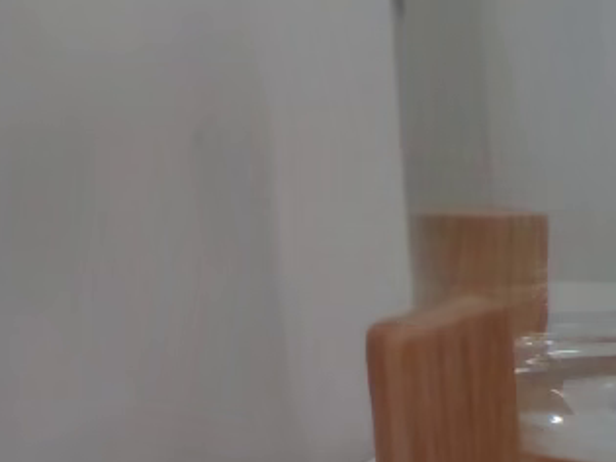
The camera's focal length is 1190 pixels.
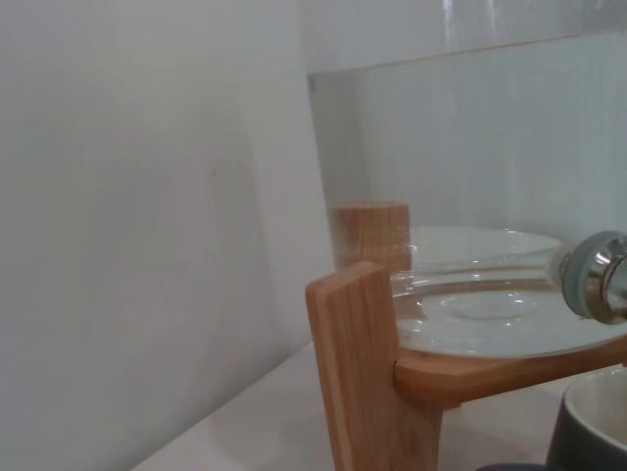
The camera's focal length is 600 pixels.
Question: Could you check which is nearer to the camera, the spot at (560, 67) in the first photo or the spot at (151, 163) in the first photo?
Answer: Looks like the spot at (560, 67) in the first photo.

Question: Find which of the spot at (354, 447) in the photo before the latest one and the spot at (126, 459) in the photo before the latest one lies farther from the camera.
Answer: the spot at (354, 447) in the photo before the latest one

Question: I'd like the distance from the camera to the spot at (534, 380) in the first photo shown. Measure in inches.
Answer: 12.3 inches or so.

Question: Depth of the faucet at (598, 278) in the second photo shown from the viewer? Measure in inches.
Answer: I'd estimate 8.2 inches.

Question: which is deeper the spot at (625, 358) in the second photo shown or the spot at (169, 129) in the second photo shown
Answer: The spot at (169, 129) in the second photo shown is the farther one.

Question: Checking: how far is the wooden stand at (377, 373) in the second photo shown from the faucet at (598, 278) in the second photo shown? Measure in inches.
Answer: Straight line: 3.4 inches.

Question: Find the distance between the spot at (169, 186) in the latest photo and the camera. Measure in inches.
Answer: That's 15.1 inches.

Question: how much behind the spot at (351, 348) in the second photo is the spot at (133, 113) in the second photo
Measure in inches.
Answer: Roughly 5.3 inches.

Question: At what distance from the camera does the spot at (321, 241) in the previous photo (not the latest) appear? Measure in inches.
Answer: Looks like 20.1 inches.

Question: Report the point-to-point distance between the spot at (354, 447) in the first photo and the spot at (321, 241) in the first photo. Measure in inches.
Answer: roughly 3.9 inches

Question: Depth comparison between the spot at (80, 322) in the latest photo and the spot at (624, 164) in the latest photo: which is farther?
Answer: It's the spot at (80, 322) in the latest photo.

